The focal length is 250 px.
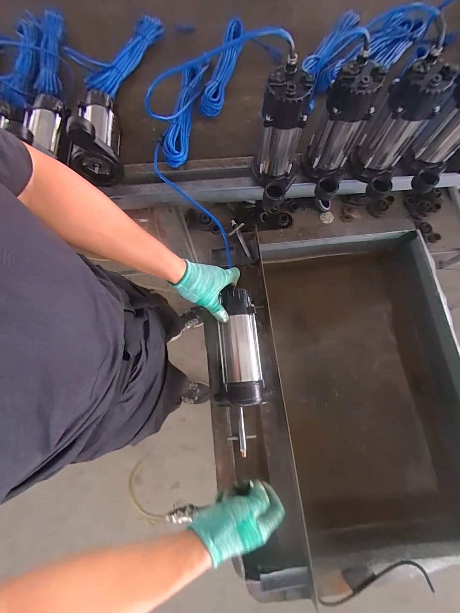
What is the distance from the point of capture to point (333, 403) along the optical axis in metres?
0.736

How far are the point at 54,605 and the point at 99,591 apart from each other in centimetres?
4.4

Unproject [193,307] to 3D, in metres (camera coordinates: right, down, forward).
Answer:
(-0.206, 0.006, 1.384)

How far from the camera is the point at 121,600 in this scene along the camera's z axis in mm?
287

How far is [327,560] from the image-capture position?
49.2cm

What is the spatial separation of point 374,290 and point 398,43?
2.438 ft

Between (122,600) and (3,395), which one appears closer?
(3,395)

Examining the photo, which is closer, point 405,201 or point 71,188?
point 71,188

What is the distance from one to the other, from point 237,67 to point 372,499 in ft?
4.304

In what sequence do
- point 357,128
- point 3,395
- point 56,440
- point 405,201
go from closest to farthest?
1. point 3,395
2. point 56,440
3. point 357,128
4. point 405,201

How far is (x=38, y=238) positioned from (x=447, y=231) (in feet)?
5.993

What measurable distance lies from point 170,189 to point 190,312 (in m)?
0.765

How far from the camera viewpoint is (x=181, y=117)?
667 millimetres

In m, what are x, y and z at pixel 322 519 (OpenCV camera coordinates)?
(0.240, 0.552, 0.643)

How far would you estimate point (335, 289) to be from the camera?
2.387ft

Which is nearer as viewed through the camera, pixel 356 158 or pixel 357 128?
pixel 357 128

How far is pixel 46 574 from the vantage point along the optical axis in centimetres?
29.2

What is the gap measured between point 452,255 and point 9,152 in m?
1.748

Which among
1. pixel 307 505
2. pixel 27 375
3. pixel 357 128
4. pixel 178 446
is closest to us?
pixel 27 375

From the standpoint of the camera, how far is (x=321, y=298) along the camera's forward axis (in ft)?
2.414

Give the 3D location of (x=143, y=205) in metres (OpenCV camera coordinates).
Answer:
(-0.256, -0.296, 0.729)

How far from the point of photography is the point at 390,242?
2.271 feet

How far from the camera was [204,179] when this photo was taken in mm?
695
